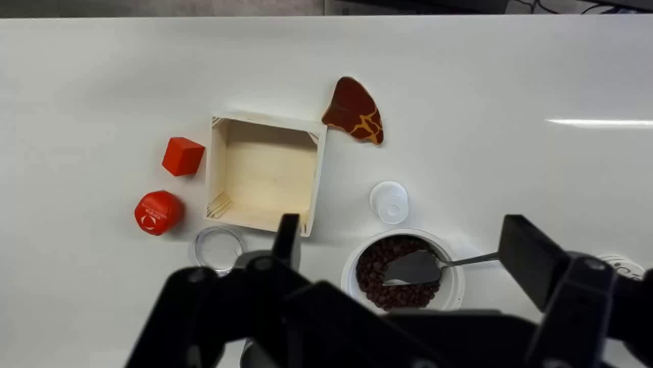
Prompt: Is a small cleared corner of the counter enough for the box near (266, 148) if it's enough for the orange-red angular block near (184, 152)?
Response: No.

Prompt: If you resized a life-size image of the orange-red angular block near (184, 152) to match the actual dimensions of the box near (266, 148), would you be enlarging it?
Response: Yes.

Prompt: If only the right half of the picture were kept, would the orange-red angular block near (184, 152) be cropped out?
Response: Yes.

